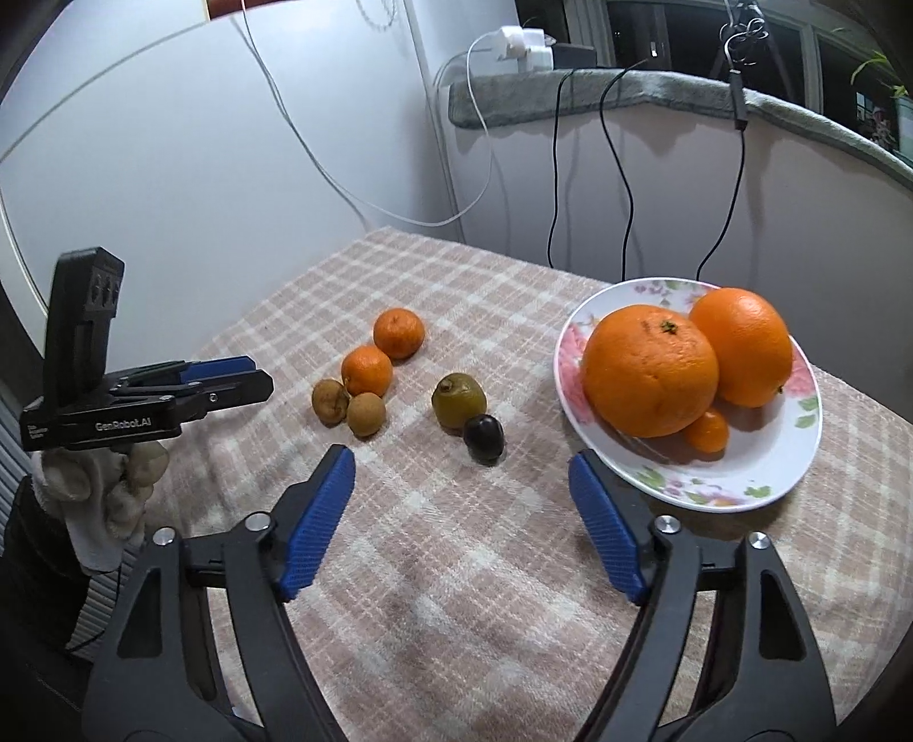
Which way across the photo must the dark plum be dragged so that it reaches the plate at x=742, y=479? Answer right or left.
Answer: Right
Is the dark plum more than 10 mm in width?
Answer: Yes
